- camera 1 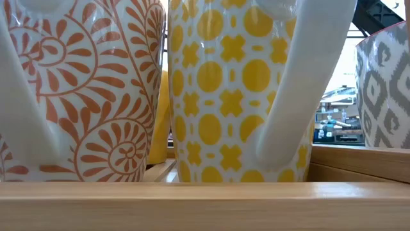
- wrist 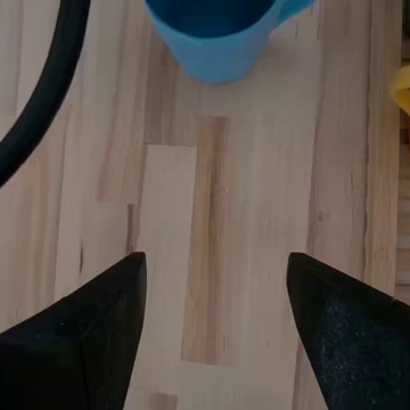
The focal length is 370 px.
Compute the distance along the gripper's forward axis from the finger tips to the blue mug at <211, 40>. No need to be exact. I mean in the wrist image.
Something like 13 cm.
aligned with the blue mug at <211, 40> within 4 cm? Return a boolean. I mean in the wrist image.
false
